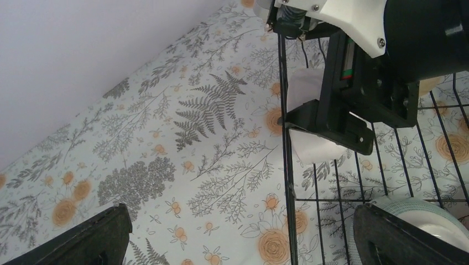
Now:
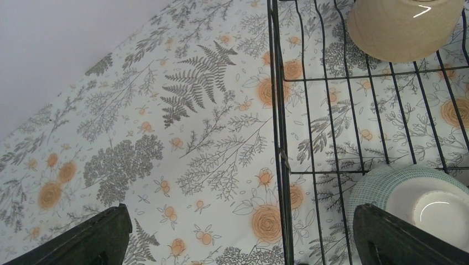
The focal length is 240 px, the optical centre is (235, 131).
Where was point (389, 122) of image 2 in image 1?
[388, 153]
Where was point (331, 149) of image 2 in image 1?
[334, 177]
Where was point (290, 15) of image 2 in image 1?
[296, 50]
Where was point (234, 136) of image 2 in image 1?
[243, 162]
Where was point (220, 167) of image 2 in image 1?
[229, 190]
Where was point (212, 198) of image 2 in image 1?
[221, 220]
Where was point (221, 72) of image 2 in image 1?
[231, 100]
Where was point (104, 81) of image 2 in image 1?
[121, 104]
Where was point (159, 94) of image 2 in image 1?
[172, 118]
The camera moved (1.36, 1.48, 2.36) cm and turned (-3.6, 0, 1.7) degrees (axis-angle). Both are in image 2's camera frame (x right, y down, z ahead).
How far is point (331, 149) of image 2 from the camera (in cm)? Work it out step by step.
Same point in image 1: (334, 177)
Lens distortion: small
Without the rotation = (334, 177) rotated by (3.6, 0, -1.7) degrees = (334, 159)
Parallax in y = 159 - 149 = 10 px
Pixels from centre = 159 - 131 = 28 px
Depth = (focal length * move down - pixels from centre * move ahead) / parallax = (240 * 1.48 - 28 * 2.36) / 10 = (355.2 - 66.08) / 10 = 289.12 / 10 = 28.9 cm
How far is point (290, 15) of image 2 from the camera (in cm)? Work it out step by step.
Same point in image 1: (296, 50)
Lens distortion: small
Without the rotation = (296, 50) rotated by (3.6, 0, -1.7) degrees = (295, 31)
Parallax in y = 31 - 15 = 16 px
Pixels from centre = 31 - 131 = -100 px
Depth = (focal length * move down - pixels from centre * move ahead) / parallax = (240 * 1.48 - (-100) * 2.36) / 16 = (355.2 - (-236)) / 16 = 591.2 / 16 = 37.0 cm
